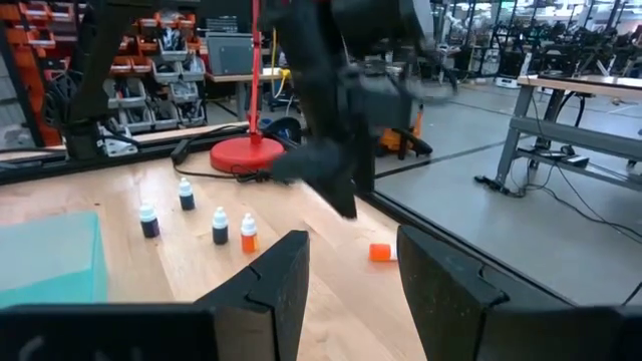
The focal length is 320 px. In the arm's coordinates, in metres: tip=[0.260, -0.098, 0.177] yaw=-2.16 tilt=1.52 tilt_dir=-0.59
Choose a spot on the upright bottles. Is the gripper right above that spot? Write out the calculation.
Upright bottles: pixel (219, 228)
Where the gripper would land: below the image
Gap right in the image ≈ -0.138 m
Gap up in the image ≈ 0.248 m
Image right, in the arm's axes = (cos(yaw), sin(yaw)) = (cos(-2.16), sin(-2.16)) = (-0.556, -0.831)
Image up, in the arm's axes = (-sin(yaw), cos(yaw)) = (0.831, -0.556)
Move = gap right × image right + gap up × image up = -0.138 × (-0.556, -0.831) + 0.248 × (0.831, -0.556) = (0.283, -0.023) m
Goal = tip + move = (0.260, -0.098) + (0.283, -0.023) = (0.543, -0.121) m
Distance to move = √(0.283² + (-0.023)²) = 0.284 m
Lined up (within 0.02 m)? 0.284 ≥ 0.02, so no
